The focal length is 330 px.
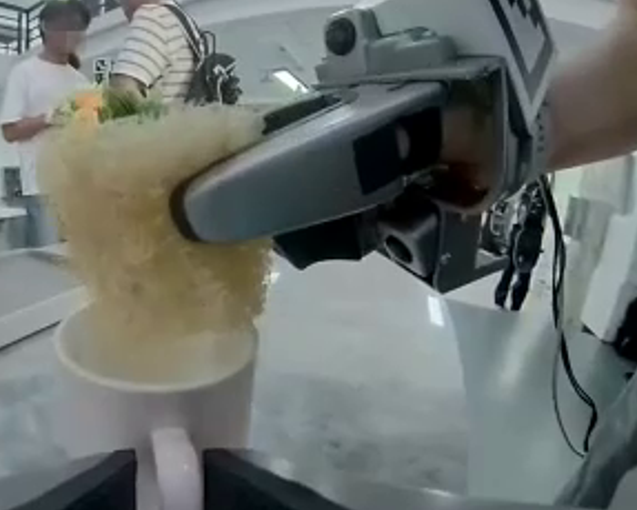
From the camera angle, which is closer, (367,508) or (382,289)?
(367,508)

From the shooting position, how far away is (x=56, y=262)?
382 mm

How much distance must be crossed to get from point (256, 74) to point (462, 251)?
210.73 inches

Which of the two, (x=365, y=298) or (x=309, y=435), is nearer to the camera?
(x=309, y=435)

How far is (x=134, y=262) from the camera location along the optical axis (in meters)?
0.101

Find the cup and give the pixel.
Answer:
[154,382]

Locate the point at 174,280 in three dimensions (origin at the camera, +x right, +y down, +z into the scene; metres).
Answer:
(-0.049, 0.009, 0.110)

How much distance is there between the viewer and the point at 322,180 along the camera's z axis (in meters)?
0.113

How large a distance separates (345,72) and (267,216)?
3.96 inches

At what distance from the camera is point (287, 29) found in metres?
3.587

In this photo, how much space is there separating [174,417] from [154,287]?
0.151 ft

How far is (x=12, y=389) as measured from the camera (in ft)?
0.508

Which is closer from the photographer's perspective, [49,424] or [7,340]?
[49,424]

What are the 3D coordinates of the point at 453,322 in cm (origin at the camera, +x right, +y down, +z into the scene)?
(17.8, 8.3, 45.9)

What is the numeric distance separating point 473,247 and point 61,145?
7.32 inches

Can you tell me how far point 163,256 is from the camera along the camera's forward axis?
105 mm

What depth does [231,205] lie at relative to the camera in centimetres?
10.4

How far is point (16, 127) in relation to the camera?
1009 millimetres
